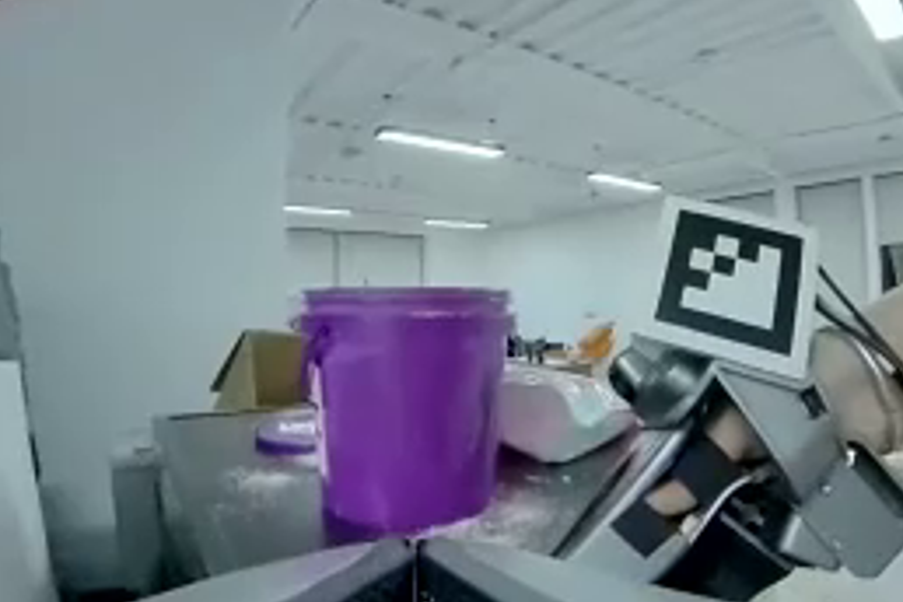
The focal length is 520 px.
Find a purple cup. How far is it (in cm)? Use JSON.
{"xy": [411, 404], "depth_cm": 34.1}
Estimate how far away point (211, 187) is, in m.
1.703
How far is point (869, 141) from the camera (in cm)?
390.2
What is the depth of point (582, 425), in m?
0.481
